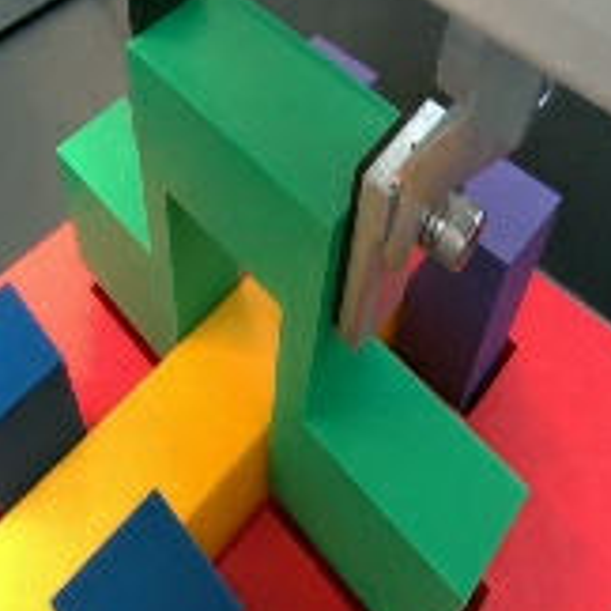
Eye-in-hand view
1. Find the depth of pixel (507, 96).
Around 3.9 in.
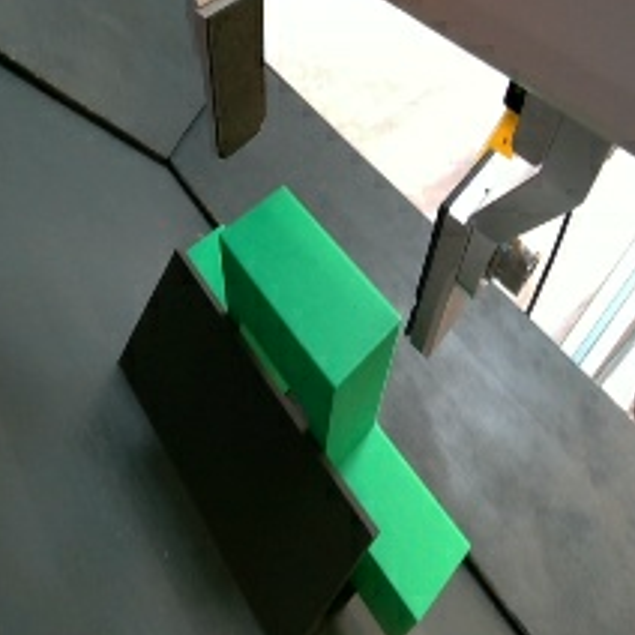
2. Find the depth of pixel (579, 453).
Around 16.1 in.
